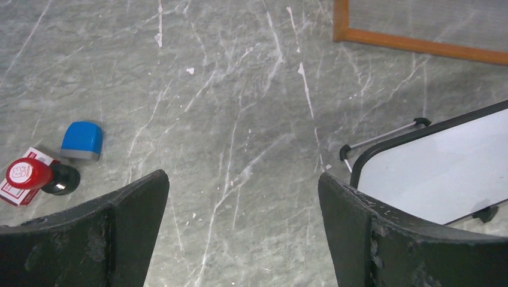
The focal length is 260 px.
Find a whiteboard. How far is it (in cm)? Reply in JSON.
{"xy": [438, 176], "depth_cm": 24.9}
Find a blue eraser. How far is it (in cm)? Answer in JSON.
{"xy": [81, 143], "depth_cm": 34.6}
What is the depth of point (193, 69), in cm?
40.9
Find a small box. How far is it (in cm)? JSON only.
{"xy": [16, 197], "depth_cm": 33.0}
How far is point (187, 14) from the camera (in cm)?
43.5
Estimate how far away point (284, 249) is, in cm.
35.1
